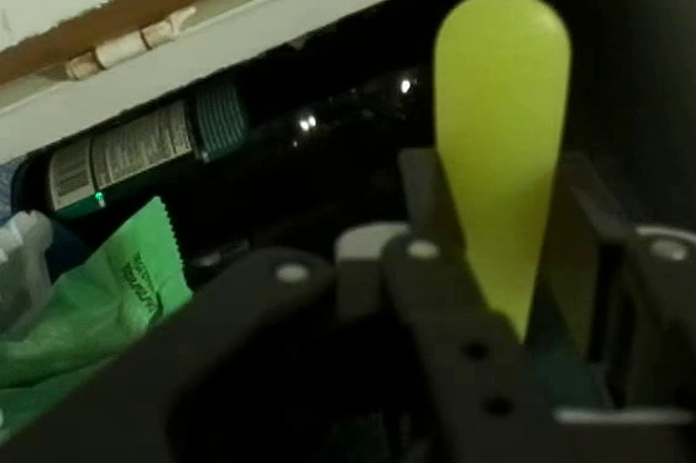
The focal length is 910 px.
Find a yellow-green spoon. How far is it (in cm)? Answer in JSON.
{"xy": [500, 63], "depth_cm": 15.4}
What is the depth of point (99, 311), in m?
0.295
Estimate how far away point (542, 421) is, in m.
0.085
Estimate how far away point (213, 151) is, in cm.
37.8
